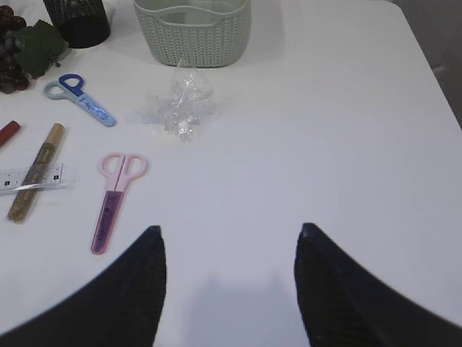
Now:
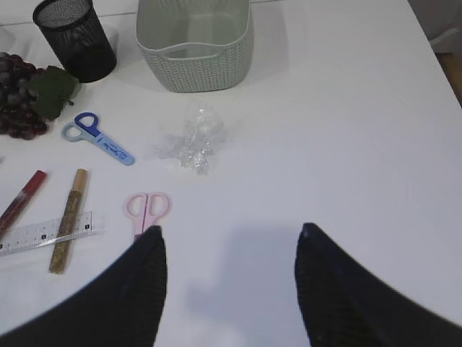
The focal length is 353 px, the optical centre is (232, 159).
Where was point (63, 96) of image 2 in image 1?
[51, 55]
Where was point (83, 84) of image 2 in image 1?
[73, 50]
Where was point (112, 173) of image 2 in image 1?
[91, 131]
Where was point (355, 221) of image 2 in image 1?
[340, 197]
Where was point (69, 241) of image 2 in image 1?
[34, 189]
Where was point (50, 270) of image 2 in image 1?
[9, 217]
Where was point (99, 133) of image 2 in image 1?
[82, 93]
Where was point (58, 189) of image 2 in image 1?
[30, 141]
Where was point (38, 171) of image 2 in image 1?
[12, 122]
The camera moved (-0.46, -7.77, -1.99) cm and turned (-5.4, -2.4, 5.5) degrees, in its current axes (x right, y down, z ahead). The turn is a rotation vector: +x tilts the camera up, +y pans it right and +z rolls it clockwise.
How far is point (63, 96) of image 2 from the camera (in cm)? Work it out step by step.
Same point in image 1: (51, 55)
Lens distortion: small
With the camera's turn undone = (51, 55) rotated by (5.4, 2.4, -5.5) degrees = (53, 38)
Shift in y = 38 - 96 = -58 px
Pixels from centre = 38 - 159 = -121 px
Depth = (focal length · move down - pixels from centre · move ahead) / shift = (353 · (-7.77) - (-121) · (-1.99)) / (-58) = (-2742.81 - 240.79) / (-58) = -2983.6 / (-58) = 51.4 cm
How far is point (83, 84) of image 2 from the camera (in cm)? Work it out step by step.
Same point in image 1: (73, 50)
Lens distortion: small
With the camera's turn undone = (73, 50) rotated by (5.4, 2.4, -5.5) degrees = (74, 30)
Shift in y = 30 - 84 = -54 px
Pixels from centre = 30 - 159 = -129 px
Depth = (focal length · move down - pixels from centre · move ahead) / shift = (353 · (-7.77) - (-129) · (-1.99)) / (-54) = (-2742.81 - 256.71) / (-54) = -2999.52 / (-54) = 55.5 cm
